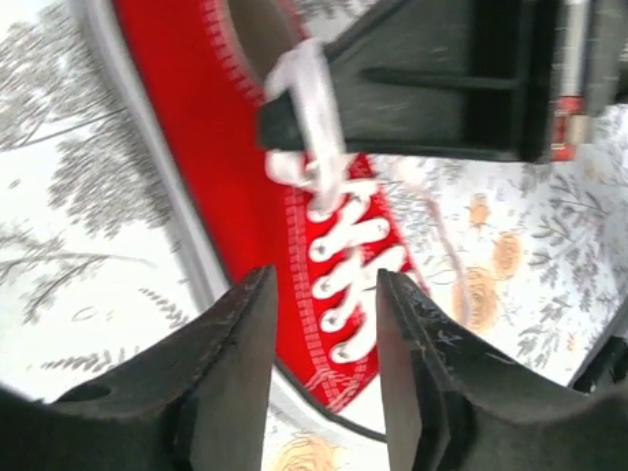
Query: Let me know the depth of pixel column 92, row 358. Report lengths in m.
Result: Approx. 0.227 m
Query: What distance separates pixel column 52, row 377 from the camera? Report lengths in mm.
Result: Approx. 219 mm
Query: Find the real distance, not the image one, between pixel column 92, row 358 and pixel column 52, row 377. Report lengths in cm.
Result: Approx. 1.5 cm
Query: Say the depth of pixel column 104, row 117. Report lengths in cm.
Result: Approx. 22.8 cm
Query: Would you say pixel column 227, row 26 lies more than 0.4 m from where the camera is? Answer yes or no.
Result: No
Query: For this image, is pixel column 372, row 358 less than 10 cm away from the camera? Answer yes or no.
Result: No
